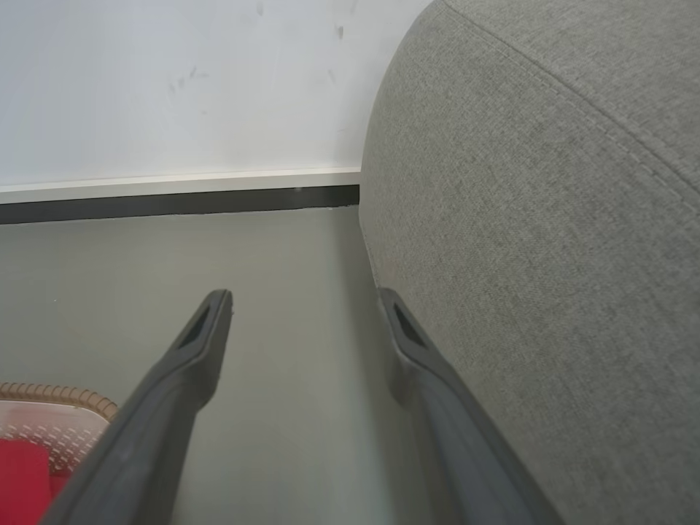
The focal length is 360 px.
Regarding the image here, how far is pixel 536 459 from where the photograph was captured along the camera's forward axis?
5.00 inches

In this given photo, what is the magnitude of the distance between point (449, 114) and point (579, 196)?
10.2 cm

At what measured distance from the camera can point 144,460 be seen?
0.179ft

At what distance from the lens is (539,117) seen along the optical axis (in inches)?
6.33

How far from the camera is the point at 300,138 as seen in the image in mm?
489

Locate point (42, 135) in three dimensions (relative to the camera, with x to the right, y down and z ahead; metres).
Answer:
(-0.399, -0.168, 0.423)

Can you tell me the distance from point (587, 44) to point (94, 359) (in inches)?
19.39

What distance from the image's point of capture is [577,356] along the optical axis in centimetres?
12.0

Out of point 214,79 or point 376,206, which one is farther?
point 214,79

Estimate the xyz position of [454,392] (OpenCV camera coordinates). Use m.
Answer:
(0.022, 0.027, 0.073)

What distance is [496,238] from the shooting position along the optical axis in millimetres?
163

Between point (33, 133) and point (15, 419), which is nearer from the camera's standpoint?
point (15, 419)

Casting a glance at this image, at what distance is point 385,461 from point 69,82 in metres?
0.55

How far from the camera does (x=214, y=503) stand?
0.29 meters

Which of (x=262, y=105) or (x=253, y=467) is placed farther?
(x=262, y=105)

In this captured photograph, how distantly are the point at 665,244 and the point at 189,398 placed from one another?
0.452 ft

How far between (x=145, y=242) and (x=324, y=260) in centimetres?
26.7

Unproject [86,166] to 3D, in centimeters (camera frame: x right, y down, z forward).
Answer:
(-36.6, -13.5, 46.0)

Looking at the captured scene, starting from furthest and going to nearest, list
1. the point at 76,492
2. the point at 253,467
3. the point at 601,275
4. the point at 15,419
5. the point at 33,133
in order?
the point at 33,133 > the point at 253,467 > the point at 15,419 > the point at 601,275 > the point at 76,492

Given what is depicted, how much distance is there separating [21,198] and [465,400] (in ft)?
2.11

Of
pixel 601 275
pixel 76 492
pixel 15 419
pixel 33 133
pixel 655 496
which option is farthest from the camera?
pixel 33 133

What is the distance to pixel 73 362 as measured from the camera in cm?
36.4

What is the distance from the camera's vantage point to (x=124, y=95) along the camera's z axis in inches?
16.23
